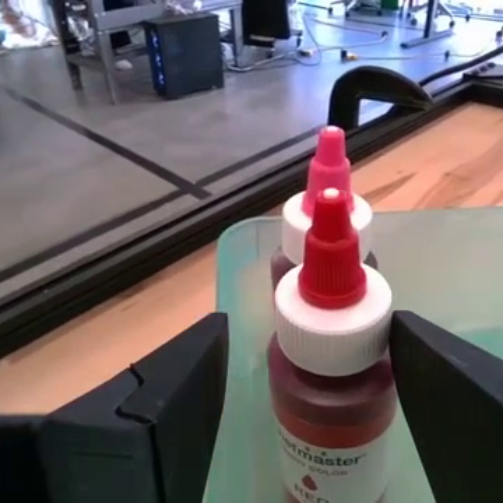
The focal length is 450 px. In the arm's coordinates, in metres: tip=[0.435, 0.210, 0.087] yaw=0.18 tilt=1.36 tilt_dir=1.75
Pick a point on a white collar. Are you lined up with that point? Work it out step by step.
White collar: at (382, 329)
Where the gripper would land, going straight down: (313, 334)
Offset right in the picture: about 0.014 m
Offset up in the picture: about -0.006 m
Picture right, in the arm's axes = (cos(yaw), sin(yaw)) = (cos(0.18), sin(0.18)) = (0.984, 0.179)
Picture up, in the arm's axes = (-sin(yaw), cos(yaw)) = (-0.179, 0.984)
Move = offset right * picture right + offset up * picture up = 0.014 * (0.984, 0.179) + (-0.006) * (-0.179, 0.984) = (0.015, -0.003) m
Target = tip + move = (0.435, 0.210) + (0.015, -0.003) = (0.450, 0.207) m
Distance to move = sqrt(0.015^2 + (-0.003)^2) = 0.015 m
Lined up (within 0.02 m)? 0.015 < 0.02, so yes
